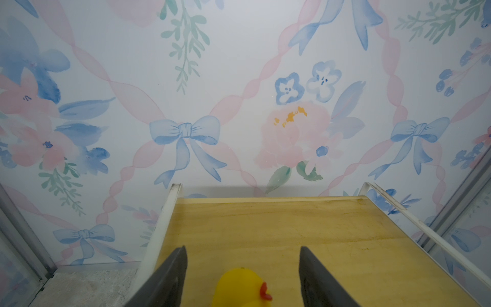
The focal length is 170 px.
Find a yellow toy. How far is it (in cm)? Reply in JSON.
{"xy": [241, 288], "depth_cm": 10.8}
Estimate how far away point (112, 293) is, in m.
0.420
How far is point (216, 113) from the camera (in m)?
0.353
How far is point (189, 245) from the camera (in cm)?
18.1
